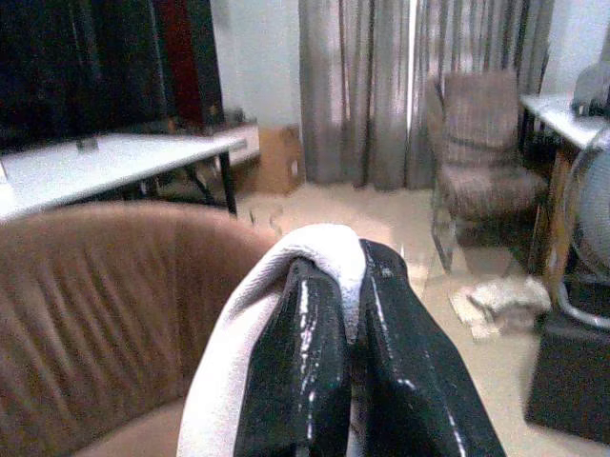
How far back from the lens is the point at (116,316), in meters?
Depth: 0.654 meters.
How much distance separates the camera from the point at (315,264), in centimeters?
Depth: 8.3 centimeters.
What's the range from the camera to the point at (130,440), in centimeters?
Maybe 64.1 centimeters.
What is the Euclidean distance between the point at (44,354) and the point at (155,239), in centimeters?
~24.0 centimeters
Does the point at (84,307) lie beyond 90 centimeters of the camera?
nope
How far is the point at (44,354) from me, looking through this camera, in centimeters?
59.6 centimeters.
